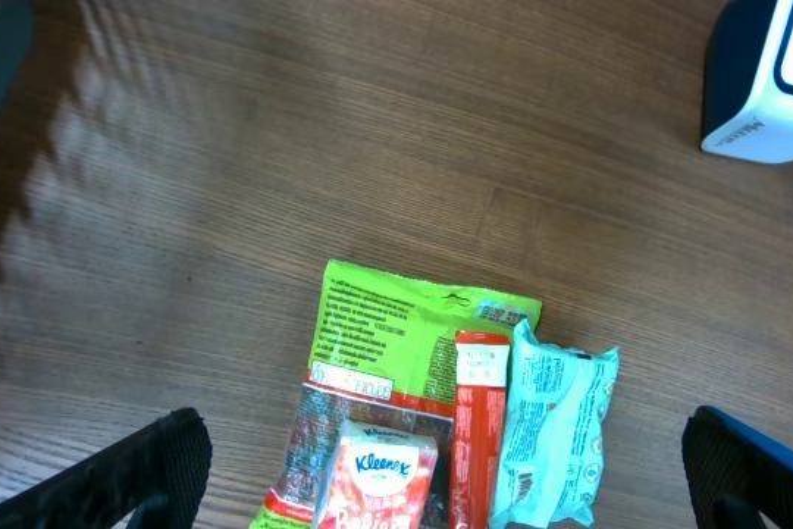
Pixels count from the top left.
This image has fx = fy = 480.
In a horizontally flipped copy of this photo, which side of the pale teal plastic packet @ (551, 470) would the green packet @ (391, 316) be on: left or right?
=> right
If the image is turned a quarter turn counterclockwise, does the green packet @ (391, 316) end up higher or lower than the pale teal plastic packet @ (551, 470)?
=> lower
